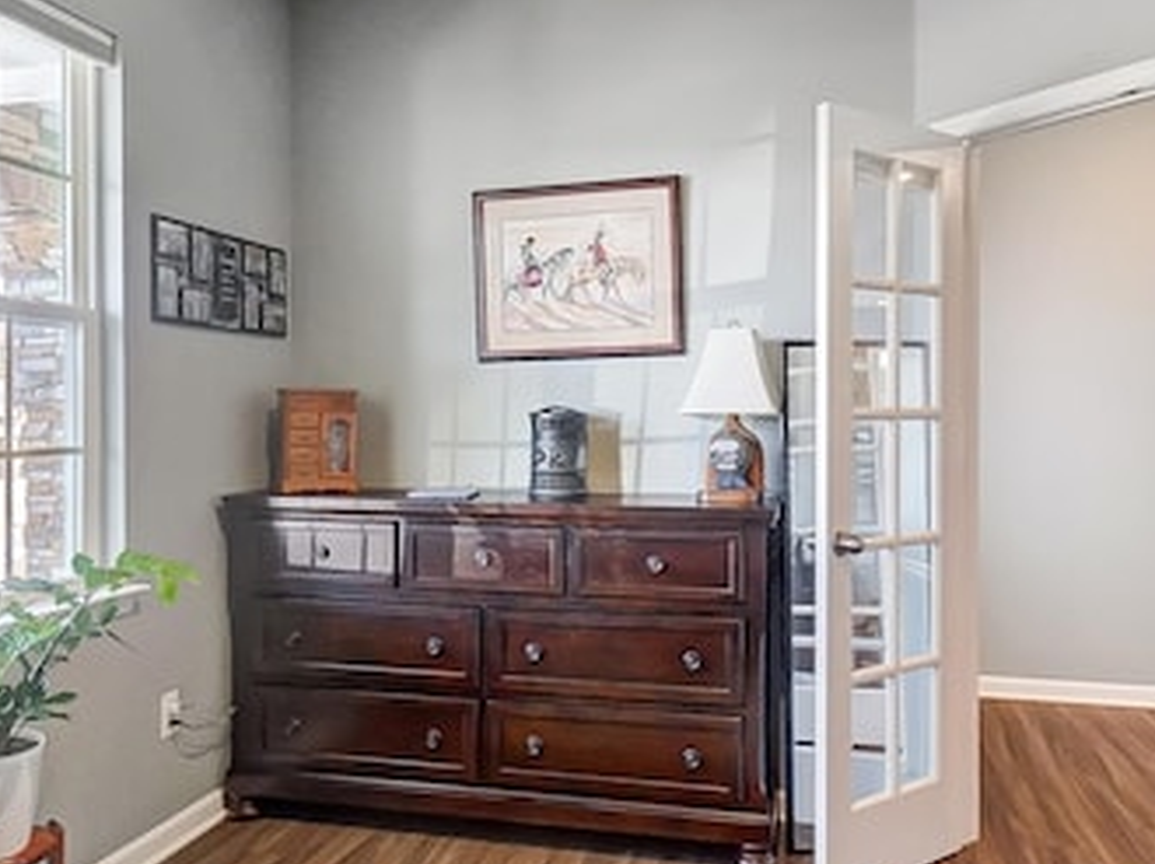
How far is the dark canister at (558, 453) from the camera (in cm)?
297.1
